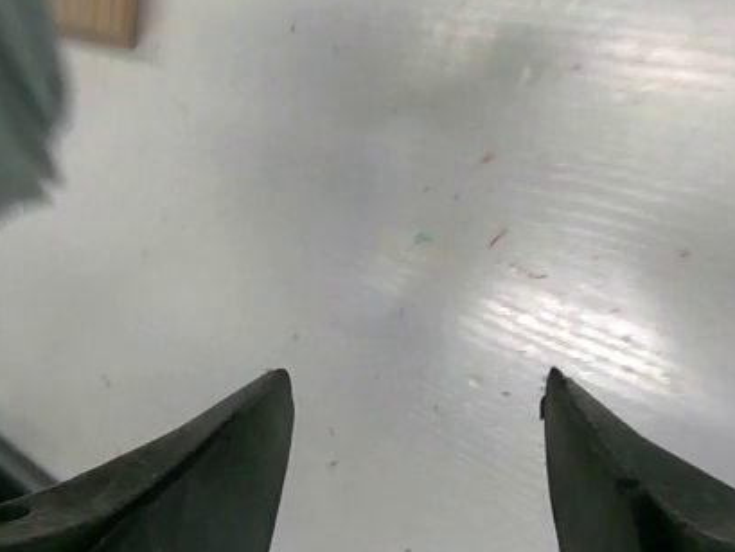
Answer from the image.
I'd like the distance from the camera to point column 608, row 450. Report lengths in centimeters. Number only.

10

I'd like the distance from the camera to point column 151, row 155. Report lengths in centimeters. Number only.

36

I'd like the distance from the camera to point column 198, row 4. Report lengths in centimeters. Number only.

32

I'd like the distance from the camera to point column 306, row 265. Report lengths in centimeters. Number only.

30

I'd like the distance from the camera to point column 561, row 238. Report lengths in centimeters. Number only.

22

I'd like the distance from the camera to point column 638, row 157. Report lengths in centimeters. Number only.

21

